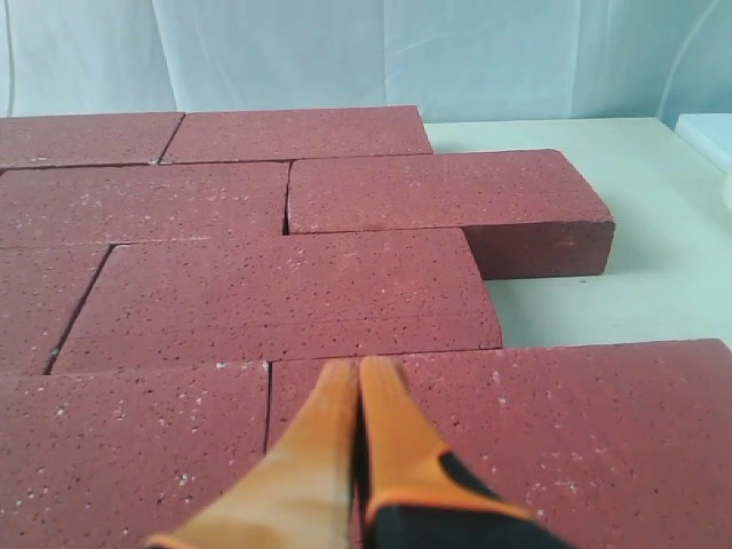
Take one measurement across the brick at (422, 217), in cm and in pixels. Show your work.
Physical span ~ 22.9 cm
Endpoints: (288, 222), (607, 211)
Apparent span = sqrt((607 - 288)**2 + (222 - 211)**2) = 319 px
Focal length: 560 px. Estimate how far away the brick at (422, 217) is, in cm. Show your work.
Depth = focal length * physical span / apparent span = 560 * 22.9 / 319 = 40.2 cm
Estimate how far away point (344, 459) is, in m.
0.08
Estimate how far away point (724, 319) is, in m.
0.39
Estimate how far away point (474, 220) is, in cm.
40.0
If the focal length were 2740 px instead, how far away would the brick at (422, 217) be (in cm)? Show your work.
Depth = focal length * physical span / apparent span = 2740 * 22.9 / 319 = 196.7 cm
